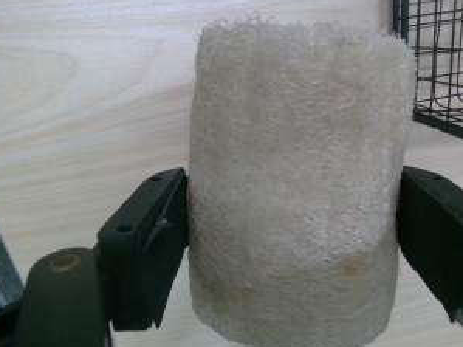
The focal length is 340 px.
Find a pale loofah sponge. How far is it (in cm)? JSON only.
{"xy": [304, 93], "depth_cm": 7.0}
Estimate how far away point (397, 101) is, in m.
0.075
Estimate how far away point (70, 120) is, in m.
0.172
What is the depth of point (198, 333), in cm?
22.6
